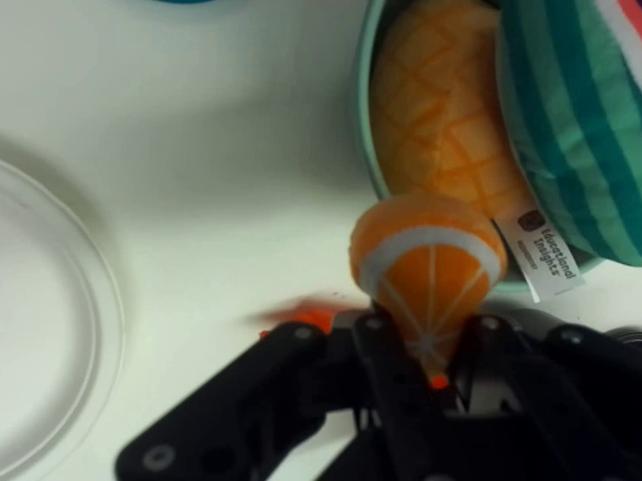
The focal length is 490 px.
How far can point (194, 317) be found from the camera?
255 mm

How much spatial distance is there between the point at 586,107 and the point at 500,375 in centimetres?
10.4

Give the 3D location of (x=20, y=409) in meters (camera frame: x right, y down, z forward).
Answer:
(-0.145, 0.082, 0.235)

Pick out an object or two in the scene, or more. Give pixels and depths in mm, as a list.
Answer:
- small orange-and-white citrus-slice plush (429, 261): 137 mm
- striped green-and-red fabric watermelon wedge (599, 140): 164 mm

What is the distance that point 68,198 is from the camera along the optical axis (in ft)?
0.734

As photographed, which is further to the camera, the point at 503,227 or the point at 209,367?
the point at 209,367

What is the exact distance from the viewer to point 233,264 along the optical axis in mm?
255

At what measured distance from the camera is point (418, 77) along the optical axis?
0.191 m

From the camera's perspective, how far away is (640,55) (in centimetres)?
15.6

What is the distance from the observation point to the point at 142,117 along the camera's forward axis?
22.7 cm

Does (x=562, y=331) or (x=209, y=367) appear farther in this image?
(x=209, y=367)

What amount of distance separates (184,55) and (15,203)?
0.100 meters

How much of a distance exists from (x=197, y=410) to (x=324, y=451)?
0.739ft

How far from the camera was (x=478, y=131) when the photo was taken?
0.615ft

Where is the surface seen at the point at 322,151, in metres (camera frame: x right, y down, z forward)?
(0.001, -0.047, 0.258)

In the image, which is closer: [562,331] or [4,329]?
[562,331]

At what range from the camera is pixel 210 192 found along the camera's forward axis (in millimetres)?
244

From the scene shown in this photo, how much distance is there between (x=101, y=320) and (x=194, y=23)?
14.7cm
